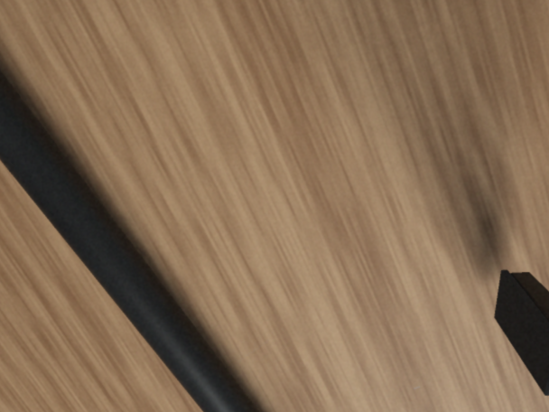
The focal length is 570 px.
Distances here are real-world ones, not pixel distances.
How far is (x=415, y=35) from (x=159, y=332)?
71mm

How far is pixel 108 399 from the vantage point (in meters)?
0.126

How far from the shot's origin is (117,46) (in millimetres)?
97

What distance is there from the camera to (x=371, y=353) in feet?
0.393

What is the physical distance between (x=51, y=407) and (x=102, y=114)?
7.0cm

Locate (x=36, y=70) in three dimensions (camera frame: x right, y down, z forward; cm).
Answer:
(-4.2, -2.4, 9.9)

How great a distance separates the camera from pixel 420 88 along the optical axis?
0.099 meters

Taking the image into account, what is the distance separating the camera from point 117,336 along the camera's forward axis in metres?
0.120

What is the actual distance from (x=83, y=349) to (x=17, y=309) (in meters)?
0.016

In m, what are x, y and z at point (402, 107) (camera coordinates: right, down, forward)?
(0.022, -0.017, 0.100)

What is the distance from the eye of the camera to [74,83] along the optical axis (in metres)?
0.100

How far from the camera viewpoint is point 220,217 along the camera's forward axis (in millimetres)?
109

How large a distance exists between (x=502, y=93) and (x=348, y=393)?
0.229ft

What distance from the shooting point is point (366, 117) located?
0.331 feet
